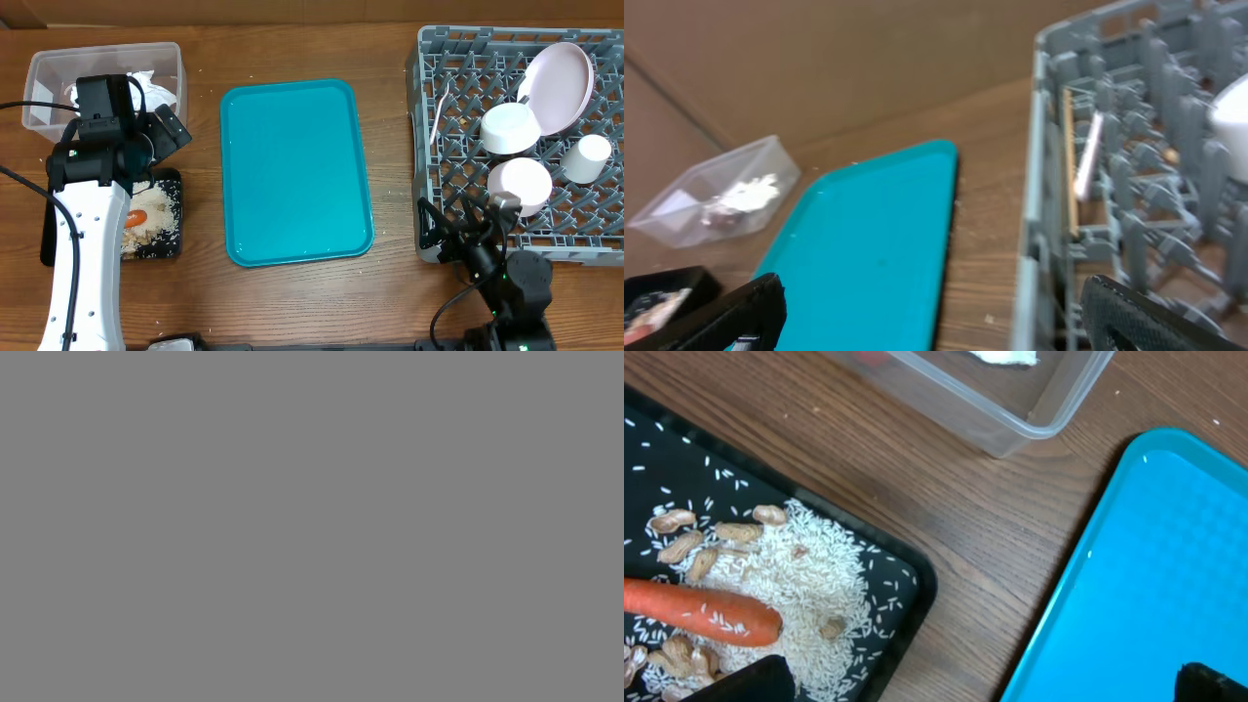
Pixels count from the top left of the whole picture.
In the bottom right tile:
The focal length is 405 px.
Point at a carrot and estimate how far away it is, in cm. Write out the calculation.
Location: (687, 609)
Endpoints: (678, 626), (688, 587)
Apparent size = √((688 − 678)² + (626 − 587)²) = 40 px
Physical size ≈ 2.5 cm
Depth = focal length × physical size ÷ apparent size = 405 × 2.5 ÷ 40 = 25.3 cm
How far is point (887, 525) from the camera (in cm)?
30.0
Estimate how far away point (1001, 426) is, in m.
0.234
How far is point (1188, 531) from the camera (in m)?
0.349
